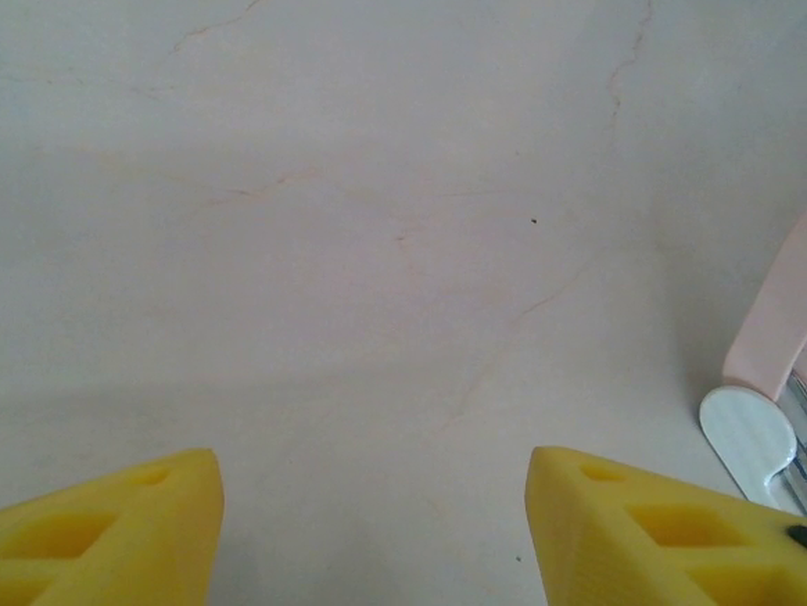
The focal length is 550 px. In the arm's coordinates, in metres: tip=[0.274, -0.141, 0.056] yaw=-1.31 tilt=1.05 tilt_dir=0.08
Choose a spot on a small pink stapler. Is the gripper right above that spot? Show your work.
Small pink stapler: at (755, 418)
Where the gripper would land: (321, 514)
Offset right in the picture ≈ 0.115 m
Offset up in the picture ≈ 0.025 m
Picture right, in the arm's axes = (cos(yaw), sin(yaw)) = (cos(-1.31), sin(-1.31)) = (0.258, -0.966)
Picture up, in the arm's axes = (-sin(yaw), cos(yaw)) = (0.966, 0.258)
Move = offset right × picture right + offset up × picture up = 0.115 × (0.258, -0.966) + 0.025 × (0.966, 0.258) = (0.054, -0.105) m
Target = tip + move = (0.274, -0.141) + (0.054, -0.105) = (0.328, -0.246) m
Distance to move = √(0.054² + (-0.105)²) = 0.118 m
Lined up (within 0.02 m)? 0.118 ≥ 0.02, so no
